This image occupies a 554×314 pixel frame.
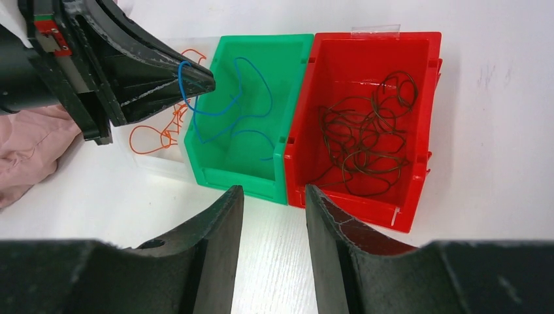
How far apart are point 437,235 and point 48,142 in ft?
1.895

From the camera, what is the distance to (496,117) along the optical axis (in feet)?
0.936

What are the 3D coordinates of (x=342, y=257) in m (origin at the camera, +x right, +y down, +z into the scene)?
(0.015, 0.022, 0.064)

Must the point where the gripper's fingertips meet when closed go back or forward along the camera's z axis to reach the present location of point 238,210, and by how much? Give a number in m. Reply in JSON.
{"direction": "back", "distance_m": 0.024}

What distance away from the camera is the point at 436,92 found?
1.029 feet

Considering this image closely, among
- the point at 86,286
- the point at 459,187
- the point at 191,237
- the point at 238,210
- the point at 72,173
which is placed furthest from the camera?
the point at 72,173

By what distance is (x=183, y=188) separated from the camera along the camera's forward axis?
15.45 inches

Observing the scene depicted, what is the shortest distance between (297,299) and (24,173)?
1.590 feet

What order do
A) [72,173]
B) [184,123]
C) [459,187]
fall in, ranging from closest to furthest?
[459,187] < [184,123] < [72,173]

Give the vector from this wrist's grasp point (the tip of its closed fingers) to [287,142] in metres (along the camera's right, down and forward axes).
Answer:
(0.013, -0.032, 0.122)

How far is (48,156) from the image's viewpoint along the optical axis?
1.525ft

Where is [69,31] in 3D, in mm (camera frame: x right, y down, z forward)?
(-105, -65, 143)

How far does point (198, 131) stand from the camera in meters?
0.321

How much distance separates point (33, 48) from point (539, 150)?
1.293 ft

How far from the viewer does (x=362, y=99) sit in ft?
1.097

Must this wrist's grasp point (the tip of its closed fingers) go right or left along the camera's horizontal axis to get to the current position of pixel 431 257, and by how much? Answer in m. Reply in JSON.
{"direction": "right", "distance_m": 0.020}

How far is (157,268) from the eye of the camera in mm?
45

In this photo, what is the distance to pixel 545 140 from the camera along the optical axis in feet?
0.871

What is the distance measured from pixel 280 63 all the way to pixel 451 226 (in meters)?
0.257

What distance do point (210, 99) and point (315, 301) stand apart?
0.249 meters

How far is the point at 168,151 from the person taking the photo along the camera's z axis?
16.34 inches

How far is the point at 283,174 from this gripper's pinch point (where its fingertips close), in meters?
0.130

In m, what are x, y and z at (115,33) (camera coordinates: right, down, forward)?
(-0.094, -0.073, 0.164)

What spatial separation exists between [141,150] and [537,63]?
47.3 cm

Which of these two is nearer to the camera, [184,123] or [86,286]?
[86,286]

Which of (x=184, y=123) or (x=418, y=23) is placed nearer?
(x=184, y=123)

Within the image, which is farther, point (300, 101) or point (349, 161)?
point (349, 161)
